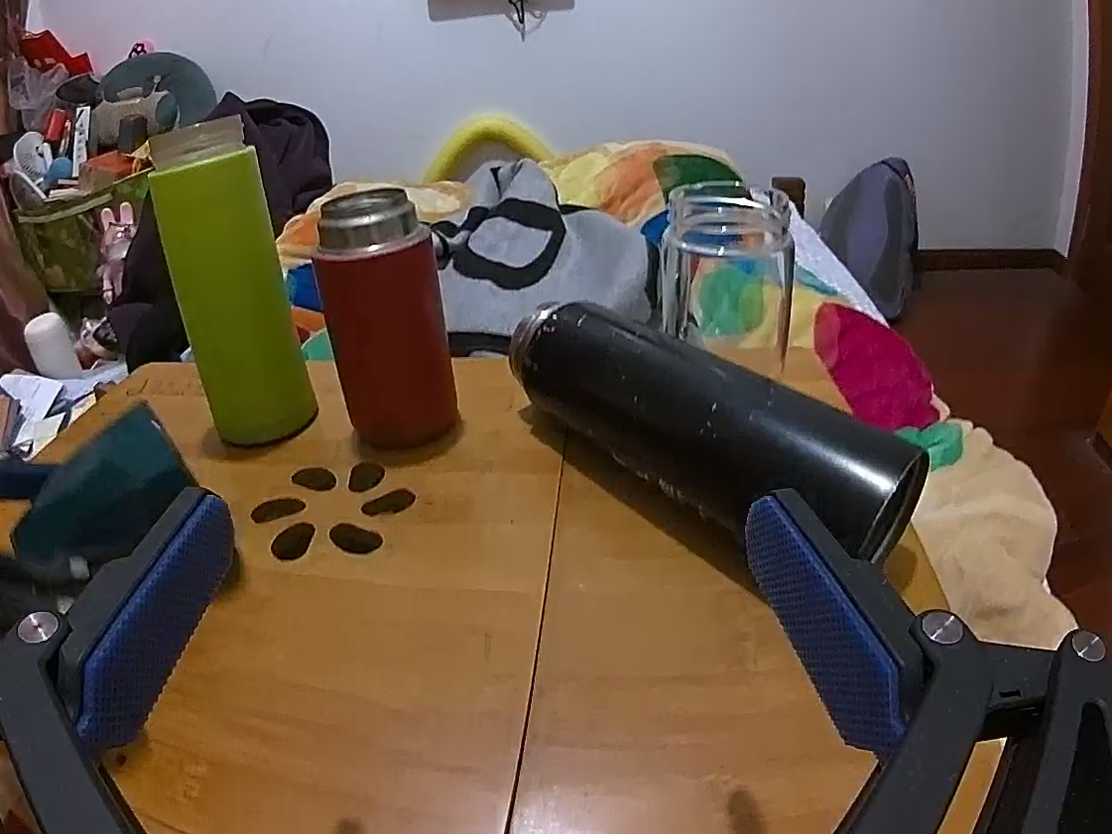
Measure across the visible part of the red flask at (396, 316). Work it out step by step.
Real span ≈ 5.9 cm
Edges: (326, 331), (443, 306)
Apparent span = √((443 - 326)² + (331 - 306)²) = 120 px
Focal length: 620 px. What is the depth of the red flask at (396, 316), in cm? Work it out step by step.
Depth = focal length · real span / apparent span = 620 · 5.9 / 120 = 30.5 cm
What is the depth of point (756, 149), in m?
1.673
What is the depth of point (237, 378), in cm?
31.9
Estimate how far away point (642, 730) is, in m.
0.157
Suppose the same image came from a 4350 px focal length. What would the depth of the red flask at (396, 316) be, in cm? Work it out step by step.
Depth = focal length · real span / apparent span = 4350 · 5.9 / 120 = 213.9 cm
